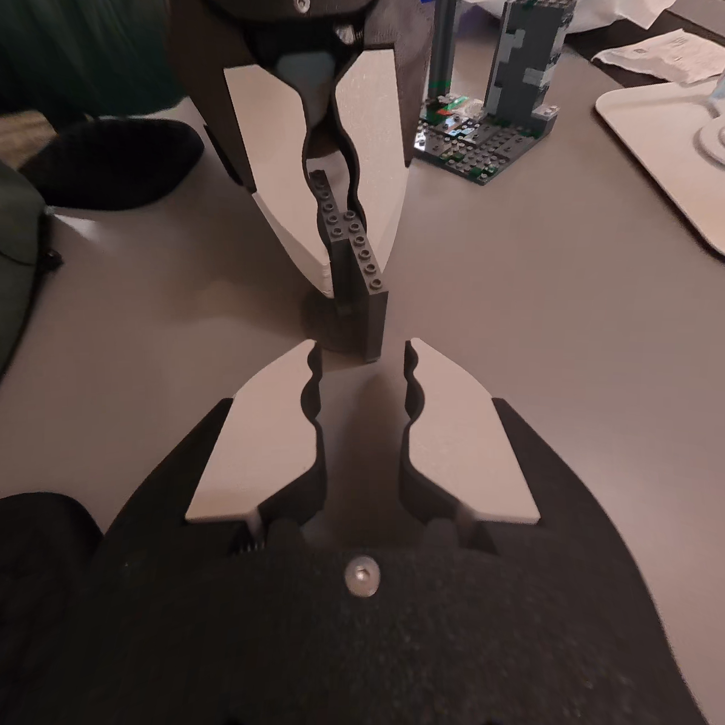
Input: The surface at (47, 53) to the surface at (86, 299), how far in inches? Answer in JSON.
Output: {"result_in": 6.4}
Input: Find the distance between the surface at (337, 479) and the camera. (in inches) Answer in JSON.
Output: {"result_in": 5.9}
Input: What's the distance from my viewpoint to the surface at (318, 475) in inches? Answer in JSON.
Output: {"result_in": 2.8}
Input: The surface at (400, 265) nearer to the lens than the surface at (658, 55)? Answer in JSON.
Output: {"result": true}
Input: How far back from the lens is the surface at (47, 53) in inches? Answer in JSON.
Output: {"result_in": 8.0}
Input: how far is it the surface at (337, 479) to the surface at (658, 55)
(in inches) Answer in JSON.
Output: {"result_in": 19.3}
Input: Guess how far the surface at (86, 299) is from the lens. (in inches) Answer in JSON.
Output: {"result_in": 9.0}
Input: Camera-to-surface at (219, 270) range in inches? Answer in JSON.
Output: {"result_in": 9.0}
